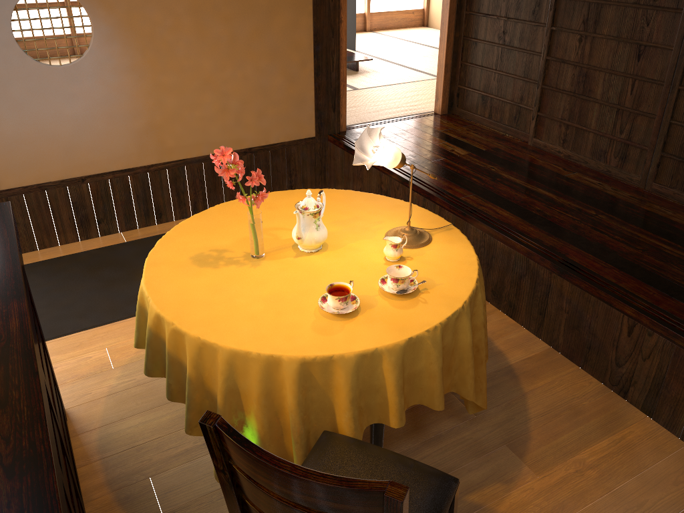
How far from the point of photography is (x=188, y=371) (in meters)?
1.93

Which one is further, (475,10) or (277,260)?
(475,10)

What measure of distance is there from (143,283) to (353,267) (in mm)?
776

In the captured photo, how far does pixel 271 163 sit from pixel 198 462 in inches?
100.0

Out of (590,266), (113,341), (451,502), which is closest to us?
(451,502)

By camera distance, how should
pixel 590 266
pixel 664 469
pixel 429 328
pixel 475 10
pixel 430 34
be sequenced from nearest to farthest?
1. pixel 429 328
2. pixel 664 469
3. pixel 590 266
4. pixel 475 10
5. pixel 430 34

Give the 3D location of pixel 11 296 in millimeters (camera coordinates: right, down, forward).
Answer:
(-881, 153, 1577)

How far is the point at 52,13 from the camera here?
12483 millimetres

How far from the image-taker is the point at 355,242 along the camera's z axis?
2444mm

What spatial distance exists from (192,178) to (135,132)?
0.50 metres

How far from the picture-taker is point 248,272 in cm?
223

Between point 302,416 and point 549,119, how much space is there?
3.10 m

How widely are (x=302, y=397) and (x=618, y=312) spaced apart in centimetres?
149

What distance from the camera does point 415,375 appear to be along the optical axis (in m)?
1.96

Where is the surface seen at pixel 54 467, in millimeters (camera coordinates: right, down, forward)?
(-525, 416, 1080)

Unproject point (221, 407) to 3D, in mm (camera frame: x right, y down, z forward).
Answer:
(-386, 537, 1896)

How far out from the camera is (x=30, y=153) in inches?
141

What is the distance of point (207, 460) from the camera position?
7.58ft

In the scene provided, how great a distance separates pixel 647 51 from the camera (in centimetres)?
339

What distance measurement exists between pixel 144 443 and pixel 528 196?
244cm

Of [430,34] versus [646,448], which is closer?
[646,448]

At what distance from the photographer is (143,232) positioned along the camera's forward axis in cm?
405

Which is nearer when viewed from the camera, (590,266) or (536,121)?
(590,266)
